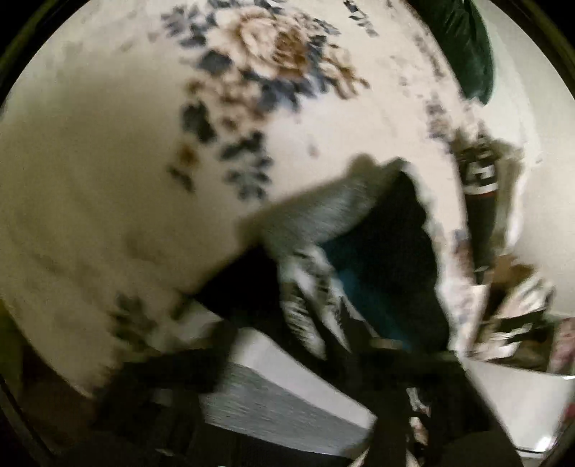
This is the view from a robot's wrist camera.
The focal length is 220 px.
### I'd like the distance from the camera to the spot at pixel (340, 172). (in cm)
15.7 centimetres, roughly.

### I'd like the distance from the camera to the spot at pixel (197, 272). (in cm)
11.2 centimetres, roughly.

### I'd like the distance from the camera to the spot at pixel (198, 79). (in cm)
10.0 centimetres, roughly.

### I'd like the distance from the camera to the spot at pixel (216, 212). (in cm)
11.6 centimetres, roughly.

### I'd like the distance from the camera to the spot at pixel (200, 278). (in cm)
11.3 centimetres, roughly.

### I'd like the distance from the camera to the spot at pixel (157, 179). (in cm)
9.8 centimetres, roughly.

